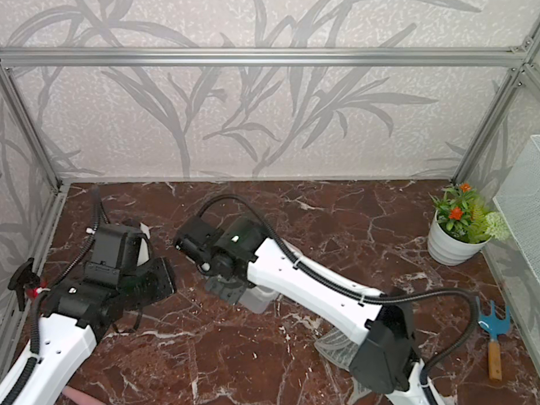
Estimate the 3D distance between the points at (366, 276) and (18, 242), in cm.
87.8
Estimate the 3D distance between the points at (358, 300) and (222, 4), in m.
0.678
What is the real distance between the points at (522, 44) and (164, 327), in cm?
102.0
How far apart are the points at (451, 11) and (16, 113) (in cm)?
102.9
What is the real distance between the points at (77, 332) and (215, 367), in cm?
45.0
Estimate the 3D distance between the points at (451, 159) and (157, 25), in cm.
87.4
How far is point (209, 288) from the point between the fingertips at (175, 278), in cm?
7.3
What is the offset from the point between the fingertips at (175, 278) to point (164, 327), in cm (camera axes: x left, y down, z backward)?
4.8, 13.0, -15.4
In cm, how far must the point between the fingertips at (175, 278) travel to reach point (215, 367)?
23.1
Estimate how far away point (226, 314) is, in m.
0.967
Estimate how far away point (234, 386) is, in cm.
86.2
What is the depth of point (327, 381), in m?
0.872
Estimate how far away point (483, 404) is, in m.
0.851
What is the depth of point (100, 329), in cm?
54.2
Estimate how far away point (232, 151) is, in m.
1.193
